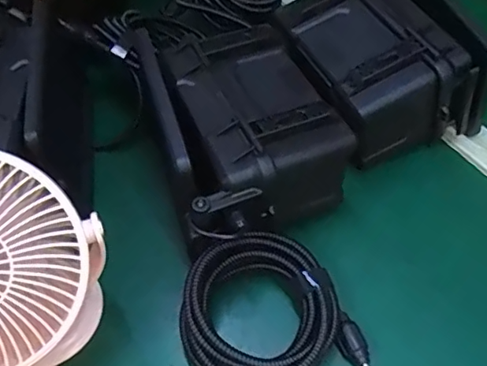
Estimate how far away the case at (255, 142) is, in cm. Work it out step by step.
Endpoints: (136, 30), (199, 254)
Actual size ≈ 19.5 cm
Size in the image = √((199 − 136)² + (254 − 30)²) = 233 px
Focal length ≈ 540 px
Distance = focal length × actual size ÷ size in the image = 540 × 19.5 ÷ 233 = 45.2 cm
